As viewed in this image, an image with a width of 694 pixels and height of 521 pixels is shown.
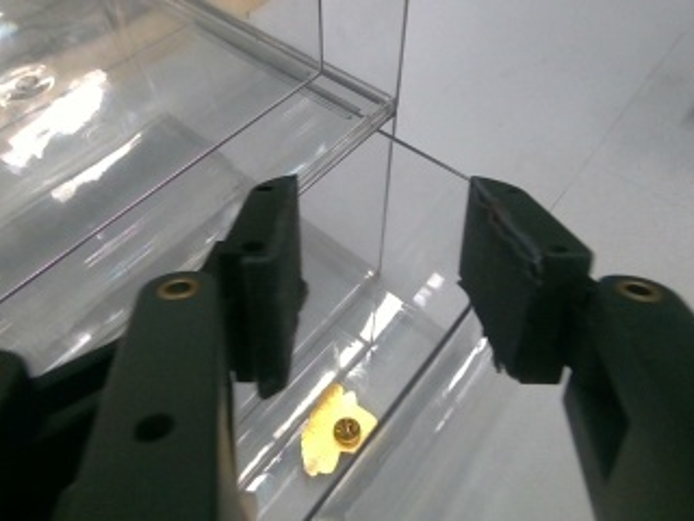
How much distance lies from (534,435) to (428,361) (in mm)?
56

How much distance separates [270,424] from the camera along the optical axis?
0.694 feet

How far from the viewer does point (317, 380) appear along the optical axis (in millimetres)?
223

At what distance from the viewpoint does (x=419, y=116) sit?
32.3 centimetres

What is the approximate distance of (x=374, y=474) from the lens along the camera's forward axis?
0.657 feet

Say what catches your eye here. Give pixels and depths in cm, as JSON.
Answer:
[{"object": "box floor", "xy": [111, 163], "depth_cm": 30.6}]

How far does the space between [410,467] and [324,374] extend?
5.7cm

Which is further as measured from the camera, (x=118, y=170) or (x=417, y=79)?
(x=417, y=79)

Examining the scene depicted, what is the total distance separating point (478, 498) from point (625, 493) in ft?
0.489

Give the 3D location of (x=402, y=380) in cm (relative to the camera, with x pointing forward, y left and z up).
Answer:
(22.2, -2.6, -5.7)

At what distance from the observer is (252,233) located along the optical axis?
0.089m

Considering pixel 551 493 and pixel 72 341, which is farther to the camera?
pixel 72 341

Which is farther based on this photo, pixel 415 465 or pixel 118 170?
pixel 118 170

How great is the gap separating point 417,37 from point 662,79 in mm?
185

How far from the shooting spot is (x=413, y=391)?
220 mm

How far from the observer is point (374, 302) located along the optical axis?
0.245 metres

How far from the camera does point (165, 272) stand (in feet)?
0.847

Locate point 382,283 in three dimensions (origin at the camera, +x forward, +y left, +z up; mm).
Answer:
(251, -19, -12)
